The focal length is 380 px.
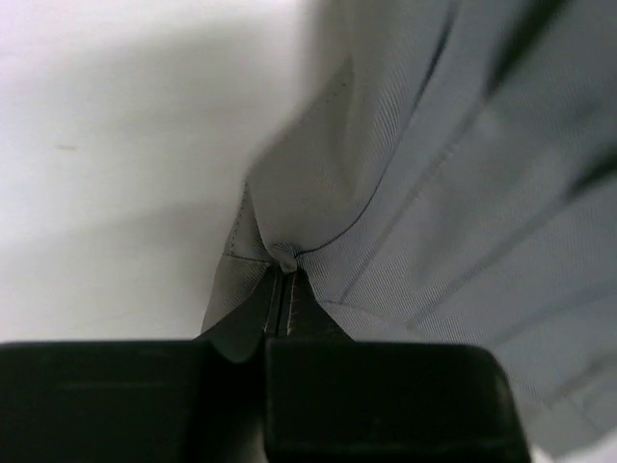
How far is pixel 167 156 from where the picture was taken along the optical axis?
13.0cm

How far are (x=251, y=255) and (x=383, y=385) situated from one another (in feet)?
0.425

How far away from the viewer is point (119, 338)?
16.9 centimetres

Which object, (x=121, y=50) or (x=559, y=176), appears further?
(x=559, y=176)

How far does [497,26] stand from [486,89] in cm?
2.4

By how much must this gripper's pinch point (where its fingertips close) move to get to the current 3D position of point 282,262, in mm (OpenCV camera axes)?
(-2, -5, 11)

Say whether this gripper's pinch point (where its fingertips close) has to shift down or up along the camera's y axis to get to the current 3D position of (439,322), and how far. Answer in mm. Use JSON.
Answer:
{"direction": "down", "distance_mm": 35}

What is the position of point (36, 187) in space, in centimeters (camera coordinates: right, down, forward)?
(-8.9, -1.6, 12.6)

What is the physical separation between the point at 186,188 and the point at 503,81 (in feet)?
0.438

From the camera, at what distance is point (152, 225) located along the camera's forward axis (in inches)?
5.62

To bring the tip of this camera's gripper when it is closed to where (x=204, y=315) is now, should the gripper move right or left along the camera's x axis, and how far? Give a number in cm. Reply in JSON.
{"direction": "left", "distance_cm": 3.9}

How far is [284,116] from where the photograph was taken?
13.1 centimetres

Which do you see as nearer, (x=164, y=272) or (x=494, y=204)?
(x=164, y=272)

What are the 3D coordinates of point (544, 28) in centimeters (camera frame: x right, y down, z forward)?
(9.1, -7.8, 14.1)

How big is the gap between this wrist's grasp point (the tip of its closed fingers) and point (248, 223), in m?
0.027

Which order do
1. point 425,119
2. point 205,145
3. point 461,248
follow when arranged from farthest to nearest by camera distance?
point 461,248
point 425,119
point 205,145

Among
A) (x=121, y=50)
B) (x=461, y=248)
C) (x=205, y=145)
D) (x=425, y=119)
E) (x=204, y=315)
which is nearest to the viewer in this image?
(x=121, y=50)

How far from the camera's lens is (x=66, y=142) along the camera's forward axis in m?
0.120

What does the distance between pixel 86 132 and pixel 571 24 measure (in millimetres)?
177

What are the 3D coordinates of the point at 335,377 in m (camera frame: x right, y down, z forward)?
(0.003, 0.012, 0.033)

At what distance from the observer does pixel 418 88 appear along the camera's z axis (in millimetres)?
142

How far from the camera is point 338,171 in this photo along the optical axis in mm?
149

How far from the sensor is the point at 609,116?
16.2cm

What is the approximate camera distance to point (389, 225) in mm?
175

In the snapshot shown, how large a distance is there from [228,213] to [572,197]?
0.571ft

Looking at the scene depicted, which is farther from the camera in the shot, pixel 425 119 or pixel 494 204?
pixel 494 204
